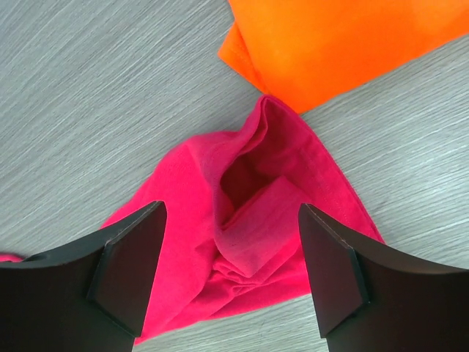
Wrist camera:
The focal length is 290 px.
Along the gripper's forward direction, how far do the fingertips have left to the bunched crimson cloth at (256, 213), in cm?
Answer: 3.4 cm.
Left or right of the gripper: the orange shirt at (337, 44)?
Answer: Right.
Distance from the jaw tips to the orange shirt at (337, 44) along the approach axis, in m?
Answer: 0.106 m.
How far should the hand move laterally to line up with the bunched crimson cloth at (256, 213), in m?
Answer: Right 0.018 m.
